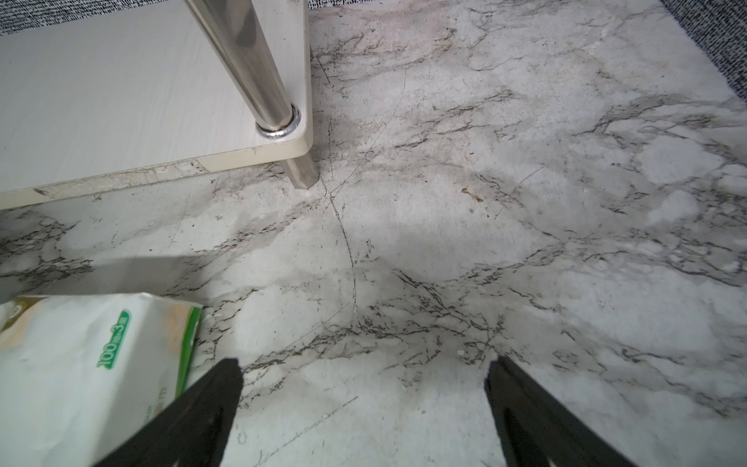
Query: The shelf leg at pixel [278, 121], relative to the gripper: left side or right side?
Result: Left
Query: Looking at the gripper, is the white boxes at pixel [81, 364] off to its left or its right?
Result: Left
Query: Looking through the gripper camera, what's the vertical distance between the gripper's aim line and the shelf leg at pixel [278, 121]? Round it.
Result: Up by 3 in
